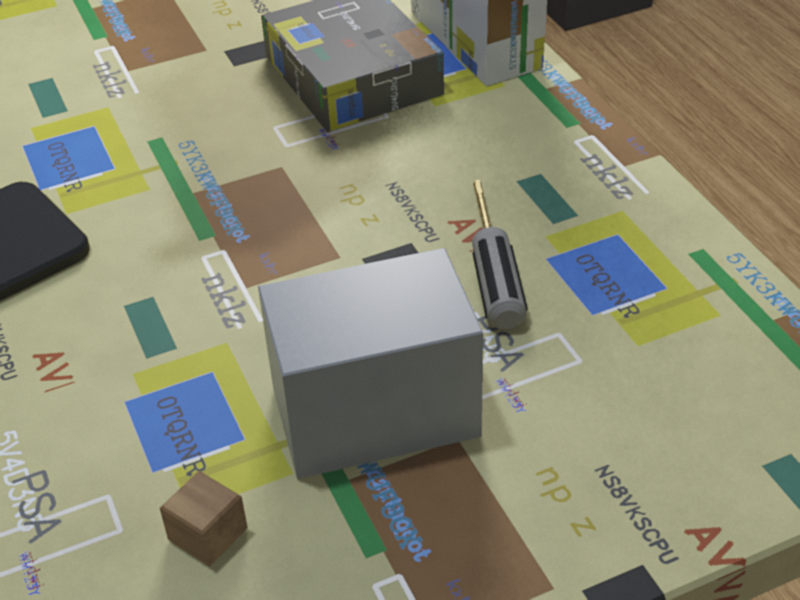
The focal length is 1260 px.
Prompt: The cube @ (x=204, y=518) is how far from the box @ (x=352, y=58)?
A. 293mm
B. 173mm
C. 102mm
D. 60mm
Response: A

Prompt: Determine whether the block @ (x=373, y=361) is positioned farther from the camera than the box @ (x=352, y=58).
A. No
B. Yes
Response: A

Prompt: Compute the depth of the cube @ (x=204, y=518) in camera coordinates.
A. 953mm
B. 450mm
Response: B

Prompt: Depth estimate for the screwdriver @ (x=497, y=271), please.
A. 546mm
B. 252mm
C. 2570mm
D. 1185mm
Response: A

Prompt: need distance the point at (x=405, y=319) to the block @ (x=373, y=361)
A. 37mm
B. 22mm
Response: B

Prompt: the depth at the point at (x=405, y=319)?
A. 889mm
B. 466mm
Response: B

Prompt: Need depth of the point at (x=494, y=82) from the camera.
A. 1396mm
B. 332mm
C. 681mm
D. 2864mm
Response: C

